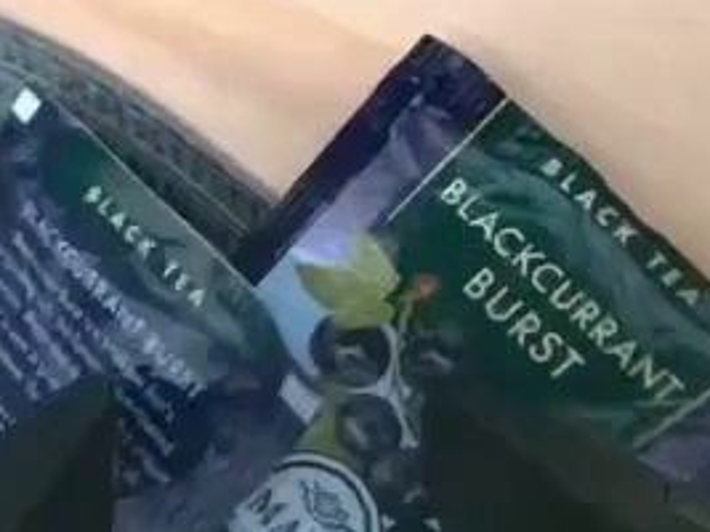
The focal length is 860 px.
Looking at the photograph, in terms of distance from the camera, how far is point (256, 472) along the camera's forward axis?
4.25 inches

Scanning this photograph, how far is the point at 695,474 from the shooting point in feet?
0.341

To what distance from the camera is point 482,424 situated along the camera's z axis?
94 mm

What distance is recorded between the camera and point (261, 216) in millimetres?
117

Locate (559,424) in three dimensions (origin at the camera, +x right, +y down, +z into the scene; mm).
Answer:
(21, 17, 95)

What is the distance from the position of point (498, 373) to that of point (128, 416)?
4.7 centimetres

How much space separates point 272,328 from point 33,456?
0.041 m

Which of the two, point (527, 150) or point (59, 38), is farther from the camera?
point (59, 38)

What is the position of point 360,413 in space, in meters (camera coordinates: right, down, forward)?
(0.000, 0.018, 0.107)

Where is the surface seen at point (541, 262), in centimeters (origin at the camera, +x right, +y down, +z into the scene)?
(2.1, 0.0, 10.4)

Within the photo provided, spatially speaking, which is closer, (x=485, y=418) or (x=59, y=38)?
(x=485, y=418)

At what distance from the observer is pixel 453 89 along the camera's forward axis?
0.341ft

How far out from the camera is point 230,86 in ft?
0.397

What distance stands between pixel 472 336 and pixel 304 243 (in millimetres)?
24

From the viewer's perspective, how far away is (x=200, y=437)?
0.109m

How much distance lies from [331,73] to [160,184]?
29 millimetres

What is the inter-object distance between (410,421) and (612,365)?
0.024 metres

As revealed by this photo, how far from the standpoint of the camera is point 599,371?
104 mm

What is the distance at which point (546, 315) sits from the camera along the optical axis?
0.105m

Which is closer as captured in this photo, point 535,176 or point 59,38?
point 535,176

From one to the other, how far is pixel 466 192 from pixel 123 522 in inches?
2.44
